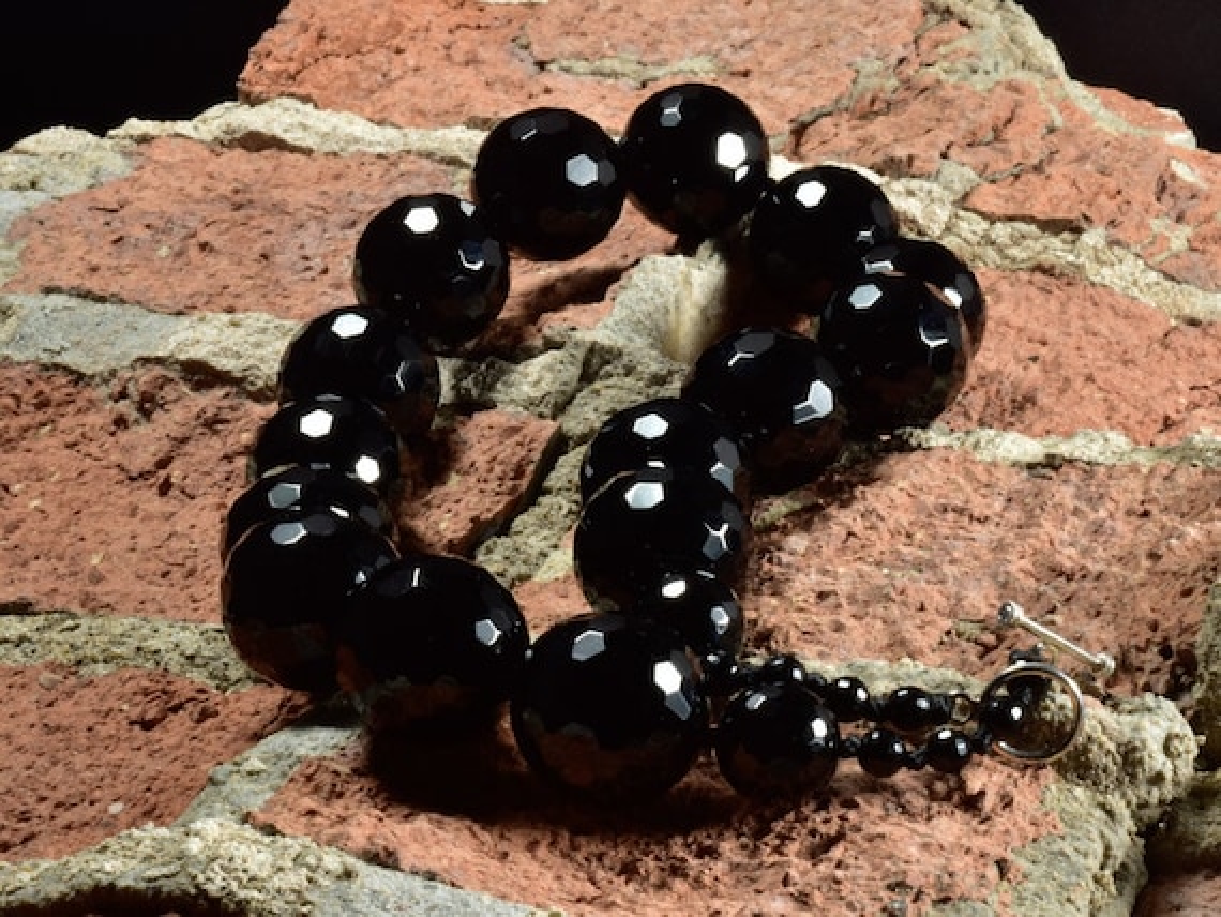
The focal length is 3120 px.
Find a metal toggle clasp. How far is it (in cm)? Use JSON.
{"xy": [1054, 639], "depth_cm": 40.1}
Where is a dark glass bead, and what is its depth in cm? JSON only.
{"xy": [609, 708], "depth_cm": 39.1}
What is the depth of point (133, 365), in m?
0.478
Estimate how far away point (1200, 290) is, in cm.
49.2
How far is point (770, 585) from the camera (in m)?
0.434
